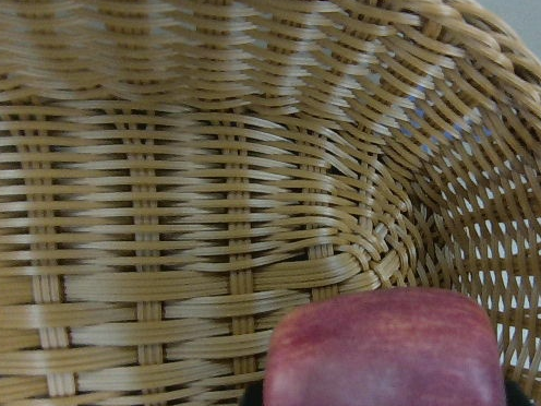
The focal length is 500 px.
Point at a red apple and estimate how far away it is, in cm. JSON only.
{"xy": [385, 386], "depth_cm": 12.9}
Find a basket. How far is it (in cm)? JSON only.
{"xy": [235, 143], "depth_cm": 19.6}
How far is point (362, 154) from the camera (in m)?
0.216
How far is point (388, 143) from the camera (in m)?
0.212
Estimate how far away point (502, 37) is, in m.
0.165
